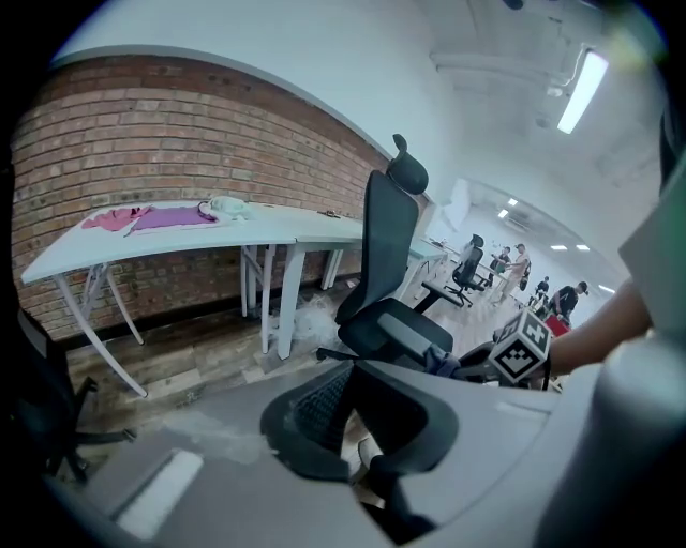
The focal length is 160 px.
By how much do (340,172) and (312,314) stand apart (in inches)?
43.40

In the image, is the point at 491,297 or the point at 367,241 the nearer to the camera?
the point at 367,241

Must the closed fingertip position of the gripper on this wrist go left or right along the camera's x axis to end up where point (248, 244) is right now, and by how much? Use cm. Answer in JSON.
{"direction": "left", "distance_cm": 27.8}

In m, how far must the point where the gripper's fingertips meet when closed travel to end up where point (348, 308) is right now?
0.506

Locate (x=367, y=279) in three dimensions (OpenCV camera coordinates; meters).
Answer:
(0.063, -0.007, 0.549)

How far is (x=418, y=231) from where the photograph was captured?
284.9 centimetres

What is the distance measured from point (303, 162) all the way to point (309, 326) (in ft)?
3.620

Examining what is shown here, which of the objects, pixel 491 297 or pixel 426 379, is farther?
pixel 491 297

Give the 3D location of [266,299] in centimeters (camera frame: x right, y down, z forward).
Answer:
(-36.6, 7.7, 67.1)

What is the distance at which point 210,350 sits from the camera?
72.0 cm

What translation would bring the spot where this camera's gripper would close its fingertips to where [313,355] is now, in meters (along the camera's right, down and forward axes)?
(-0.232, 0.417, 0.853)

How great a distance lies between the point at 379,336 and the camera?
0.634 m

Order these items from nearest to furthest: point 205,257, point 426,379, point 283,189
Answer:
point 426,379, point 205,257, point 283,189

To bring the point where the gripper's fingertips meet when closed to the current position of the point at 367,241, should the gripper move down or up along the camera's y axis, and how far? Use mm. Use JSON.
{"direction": "up", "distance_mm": 183}

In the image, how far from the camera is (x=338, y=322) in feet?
2.127

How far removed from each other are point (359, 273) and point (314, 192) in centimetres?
127.7

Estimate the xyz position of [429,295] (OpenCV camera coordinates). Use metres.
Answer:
(0.458, 0.080, 0.866)

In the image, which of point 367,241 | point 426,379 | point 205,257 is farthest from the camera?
point 205,257

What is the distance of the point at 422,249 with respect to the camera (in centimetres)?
123.8

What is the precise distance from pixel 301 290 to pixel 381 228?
113.2 centimetres

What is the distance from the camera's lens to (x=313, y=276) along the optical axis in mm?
1532

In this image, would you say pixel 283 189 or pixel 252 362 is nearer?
pixel 252 362

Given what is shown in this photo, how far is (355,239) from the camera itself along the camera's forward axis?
0.705 metres

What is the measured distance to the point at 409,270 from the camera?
3.640 feet

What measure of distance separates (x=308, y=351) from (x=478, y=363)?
93.3 centimetres

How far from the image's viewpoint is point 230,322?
36.76 inches

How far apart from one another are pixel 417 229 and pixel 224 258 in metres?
2.996
